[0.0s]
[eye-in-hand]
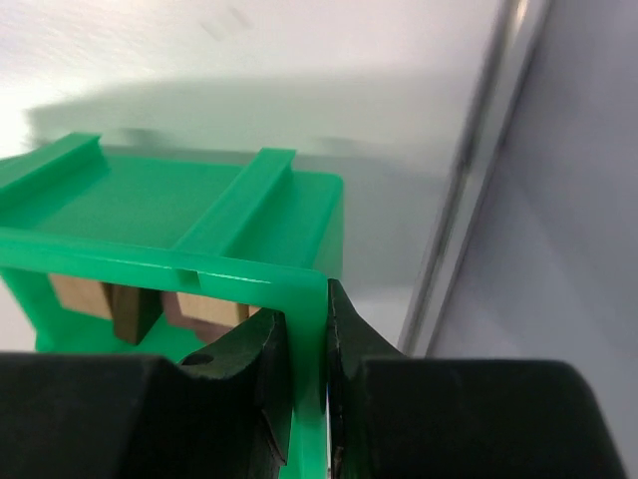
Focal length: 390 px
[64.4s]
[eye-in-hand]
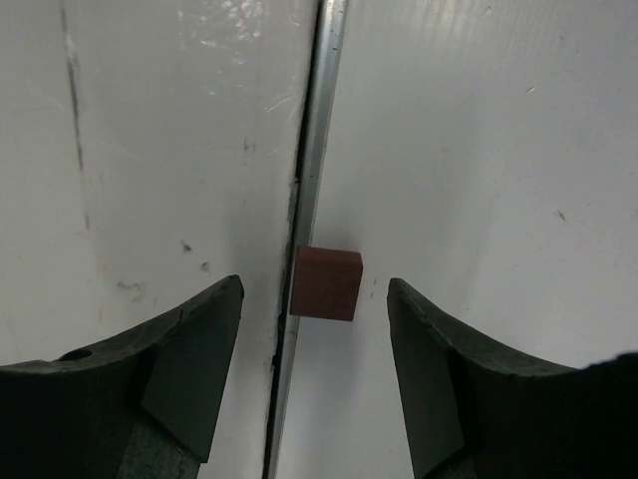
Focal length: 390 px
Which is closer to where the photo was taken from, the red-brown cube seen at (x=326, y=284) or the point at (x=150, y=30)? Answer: point at (x=150, y=30)
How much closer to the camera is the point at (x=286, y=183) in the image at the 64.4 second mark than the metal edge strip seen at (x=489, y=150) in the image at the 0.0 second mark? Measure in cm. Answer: 5.0
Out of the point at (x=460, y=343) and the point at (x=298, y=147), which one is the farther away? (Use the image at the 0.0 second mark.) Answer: point at (x=460, y=343)
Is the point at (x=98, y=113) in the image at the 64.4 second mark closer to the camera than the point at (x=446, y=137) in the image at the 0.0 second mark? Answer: Yes.
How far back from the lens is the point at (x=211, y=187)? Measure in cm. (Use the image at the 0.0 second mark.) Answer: 16.6
